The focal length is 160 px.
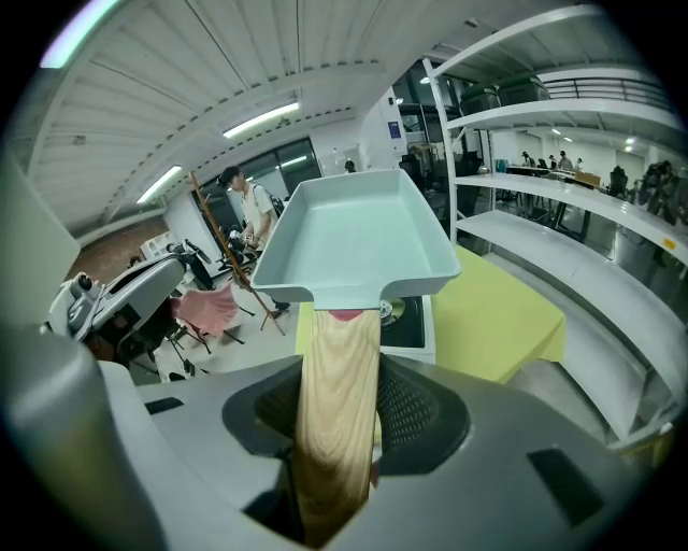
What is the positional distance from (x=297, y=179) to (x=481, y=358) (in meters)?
4.612

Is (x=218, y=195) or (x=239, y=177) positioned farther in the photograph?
(x=218, y=195)

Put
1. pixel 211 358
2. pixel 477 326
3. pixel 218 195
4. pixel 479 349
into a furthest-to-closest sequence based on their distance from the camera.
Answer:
pixel 218 195
pixel 211 358
pixel 477 326
pixel 479 349

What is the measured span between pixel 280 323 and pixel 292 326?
212 mm

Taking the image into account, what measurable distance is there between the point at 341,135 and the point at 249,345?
459.9 centimetres

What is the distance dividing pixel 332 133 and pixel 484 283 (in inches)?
175.59

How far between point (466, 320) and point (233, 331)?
2429 mm

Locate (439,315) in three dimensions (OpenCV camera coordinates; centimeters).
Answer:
(26.9, 12.0, 42.8)

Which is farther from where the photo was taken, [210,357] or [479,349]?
[210,357]

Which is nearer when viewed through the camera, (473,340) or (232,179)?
(473,340)

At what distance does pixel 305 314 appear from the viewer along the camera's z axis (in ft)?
1.984

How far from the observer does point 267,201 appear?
1319 mm

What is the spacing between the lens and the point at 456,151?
3995mm

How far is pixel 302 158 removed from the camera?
11.586ft

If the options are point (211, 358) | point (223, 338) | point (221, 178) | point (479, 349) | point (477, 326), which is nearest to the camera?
point (479, 349)

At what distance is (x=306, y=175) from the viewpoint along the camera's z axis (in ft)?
12.256

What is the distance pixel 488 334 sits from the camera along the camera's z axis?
0.323 metres

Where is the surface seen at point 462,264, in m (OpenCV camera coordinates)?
(0.474, -0.043, 0.582)

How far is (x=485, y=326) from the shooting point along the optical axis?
344mm

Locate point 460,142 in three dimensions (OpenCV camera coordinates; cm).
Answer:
(380.8, -440.6, 386.1)

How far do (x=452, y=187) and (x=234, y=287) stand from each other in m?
3.813

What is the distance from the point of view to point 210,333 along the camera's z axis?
4.531 ft

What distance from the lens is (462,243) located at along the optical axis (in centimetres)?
166.3
